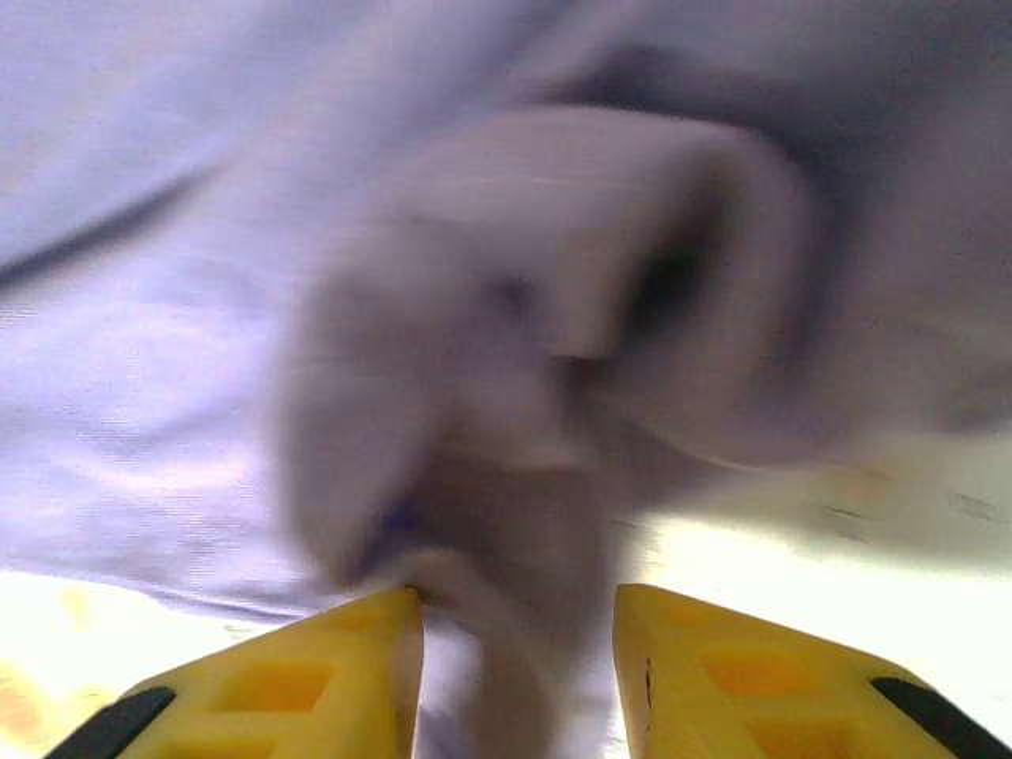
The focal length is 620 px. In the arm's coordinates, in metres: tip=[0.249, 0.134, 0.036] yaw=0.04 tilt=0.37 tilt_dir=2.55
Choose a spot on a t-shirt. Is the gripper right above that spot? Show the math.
T-shirt: at (522, 475)
Where the gripper would land: (547, 556)
Gap right in the image ≈ -0.004 m
Gap up in the image ≈ 0.015 m
Image right, in the arm's axes = (cos(yaw), sin(yaw)) = (cos(0.04), sin(0.04)) = (0.999, 0.040)
Image up, in the arm's axes = (-sin(yaw), cos(yaw)) = (-0.040, 0.999)
Move = gap right * image right + gap up * image up = -0.004 * (0.999, 0.040) + 0.015 * (-0.040, 0.999) = (-0.005, 0.015) m
Goal = tip + move = (0.249, 0.134) + (-0.005, 0.015) = (0.244, 0.149) m
Length of the move = sqrt((-0.005)^2 + 0.015^2) = 0.016 m
Lined up (within 0.02 m)? 0.016 < 0.02, so yes
